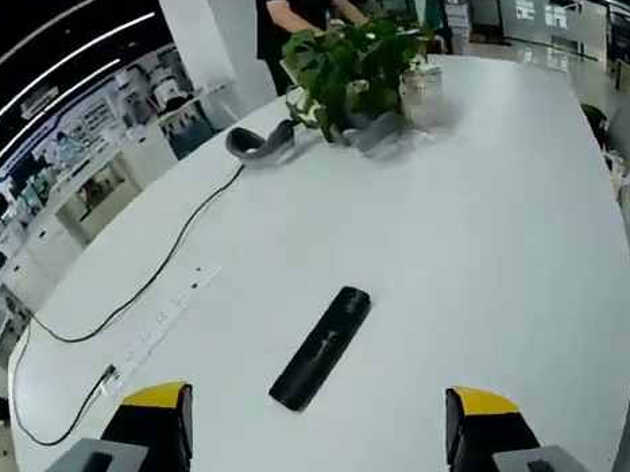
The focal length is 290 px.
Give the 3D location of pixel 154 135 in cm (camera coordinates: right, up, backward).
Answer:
(-138.4, 87.6, -207.1)

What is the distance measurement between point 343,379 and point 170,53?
17.683 feet

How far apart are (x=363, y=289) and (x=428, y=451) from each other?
7.67 inches

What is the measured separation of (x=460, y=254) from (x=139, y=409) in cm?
34.6

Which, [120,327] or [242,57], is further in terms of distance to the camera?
[242,57]

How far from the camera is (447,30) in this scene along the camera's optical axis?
127.8cm

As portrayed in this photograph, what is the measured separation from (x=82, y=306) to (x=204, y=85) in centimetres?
313.4

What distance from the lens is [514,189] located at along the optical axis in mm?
366

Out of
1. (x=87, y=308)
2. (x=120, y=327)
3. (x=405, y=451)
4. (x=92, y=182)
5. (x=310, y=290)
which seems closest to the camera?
(x=405, y=451)

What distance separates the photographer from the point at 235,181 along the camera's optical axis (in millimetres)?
623

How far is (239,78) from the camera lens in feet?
8.119

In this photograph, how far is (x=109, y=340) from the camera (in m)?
0.375

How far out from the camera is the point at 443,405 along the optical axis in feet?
0.674

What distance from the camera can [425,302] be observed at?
0.287 meters

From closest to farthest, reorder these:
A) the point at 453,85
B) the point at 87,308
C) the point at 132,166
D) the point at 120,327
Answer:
the point at 120,327 → the point at 87,308 → the point at 453,85 → the point at 132,166

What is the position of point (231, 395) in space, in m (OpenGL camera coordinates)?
(-0.093, -0.174, -0.268)

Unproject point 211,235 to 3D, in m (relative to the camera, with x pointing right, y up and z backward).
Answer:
(-0.189, 0.002, -0.495)

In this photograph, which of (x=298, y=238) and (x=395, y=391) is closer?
(x=395, y=391)

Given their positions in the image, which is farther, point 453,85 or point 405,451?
point 453,85

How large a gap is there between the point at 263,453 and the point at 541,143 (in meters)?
0.696

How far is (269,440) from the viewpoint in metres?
0.223

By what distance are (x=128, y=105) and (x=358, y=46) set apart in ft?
9.490

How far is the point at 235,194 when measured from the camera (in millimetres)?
575
